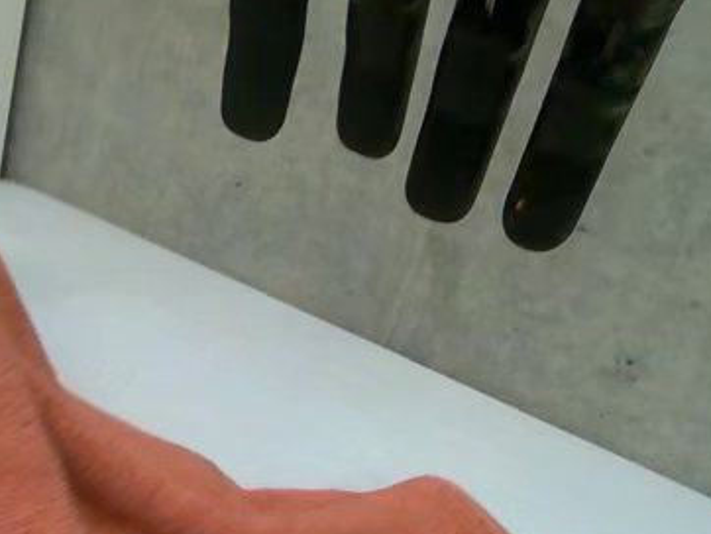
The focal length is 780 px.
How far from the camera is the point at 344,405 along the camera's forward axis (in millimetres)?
623

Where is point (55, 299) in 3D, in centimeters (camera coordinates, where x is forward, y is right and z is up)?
(65.9, -26.4, -2.8)

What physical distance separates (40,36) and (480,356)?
661mm

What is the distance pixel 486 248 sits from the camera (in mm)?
716

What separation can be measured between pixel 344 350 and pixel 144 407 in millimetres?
247

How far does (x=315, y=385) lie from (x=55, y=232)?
37.8 centimetres

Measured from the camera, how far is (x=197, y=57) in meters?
0.84

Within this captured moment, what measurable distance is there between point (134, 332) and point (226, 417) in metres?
0.14

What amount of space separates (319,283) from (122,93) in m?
0.33

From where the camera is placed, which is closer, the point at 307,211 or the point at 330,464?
the point at 330,464

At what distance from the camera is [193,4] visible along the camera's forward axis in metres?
0.83

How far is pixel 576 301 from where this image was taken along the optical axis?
0.69 metres

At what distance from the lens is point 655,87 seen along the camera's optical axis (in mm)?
645

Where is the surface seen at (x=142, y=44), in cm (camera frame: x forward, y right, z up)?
(86.9, -24.1, 25.2)

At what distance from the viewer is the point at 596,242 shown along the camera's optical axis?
674mm

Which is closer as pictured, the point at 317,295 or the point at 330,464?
the point at 330,464

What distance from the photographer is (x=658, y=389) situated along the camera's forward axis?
66.1 cm

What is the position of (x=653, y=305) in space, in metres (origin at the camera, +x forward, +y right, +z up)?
(0.659, 0.239, -0.032)

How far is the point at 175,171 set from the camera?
2.830 ft

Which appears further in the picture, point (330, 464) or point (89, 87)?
point (89, 87)

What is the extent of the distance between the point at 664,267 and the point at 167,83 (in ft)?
1.77
